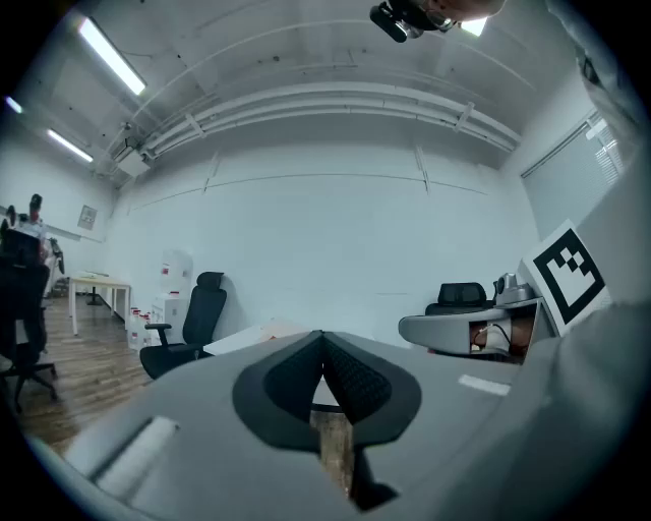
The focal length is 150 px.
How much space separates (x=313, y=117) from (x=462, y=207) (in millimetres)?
2071

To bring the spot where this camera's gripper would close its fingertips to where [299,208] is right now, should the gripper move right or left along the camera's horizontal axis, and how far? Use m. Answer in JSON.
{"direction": "left", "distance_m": 0.238}

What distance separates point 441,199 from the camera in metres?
1.236

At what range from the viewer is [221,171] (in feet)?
5.057

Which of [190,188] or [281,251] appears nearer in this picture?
[281,251]

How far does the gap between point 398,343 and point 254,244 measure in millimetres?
1461

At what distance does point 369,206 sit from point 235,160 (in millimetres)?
1699

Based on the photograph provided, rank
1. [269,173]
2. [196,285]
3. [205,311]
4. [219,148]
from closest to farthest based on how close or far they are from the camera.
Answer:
[205,311] → [196,285] → [269,173] → [219,148]

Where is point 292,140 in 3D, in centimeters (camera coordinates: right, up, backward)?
(-38.2, 137.2, -152.6)

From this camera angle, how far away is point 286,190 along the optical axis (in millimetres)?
1386

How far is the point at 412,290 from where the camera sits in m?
1.114

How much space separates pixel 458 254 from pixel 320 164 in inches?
62.00

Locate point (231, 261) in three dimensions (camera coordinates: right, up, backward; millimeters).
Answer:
(-874, -32, -1303)

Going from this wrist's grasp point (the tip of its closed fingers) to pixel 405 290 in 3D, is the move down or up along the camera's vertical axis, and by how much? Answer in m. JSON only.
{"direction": "down", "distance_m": 0.208}

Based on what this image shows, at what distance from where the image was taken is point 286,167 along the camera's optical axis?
56.91 inches

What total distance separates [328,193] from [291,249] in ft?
1.989

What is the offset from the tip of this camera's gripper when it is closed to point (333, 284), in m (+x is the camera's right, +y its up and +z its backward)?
(0.055, -0.156, -1.072)

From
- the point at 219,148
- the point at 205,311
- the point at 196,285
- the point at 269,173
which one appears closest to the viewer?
the point at 205,311

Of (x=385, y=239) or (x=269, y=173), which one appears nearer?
(x=385, y=239)

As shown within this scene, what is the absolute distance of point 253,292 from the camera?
1230 mm

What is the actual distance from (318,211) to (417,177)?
1.061 m

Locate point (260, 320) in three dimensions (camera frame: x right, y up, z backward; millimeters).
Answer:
(-538, -525, -1180)

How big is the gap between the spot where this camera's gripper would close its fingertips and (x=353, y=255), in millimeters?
1121

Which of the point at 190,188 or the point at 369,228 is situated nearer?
the point at 369,228

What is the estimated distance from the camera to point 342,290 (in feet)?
3.825

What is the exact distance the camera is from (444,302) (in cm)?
88.4

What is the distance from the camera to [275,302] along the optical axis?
119.8 centimetres
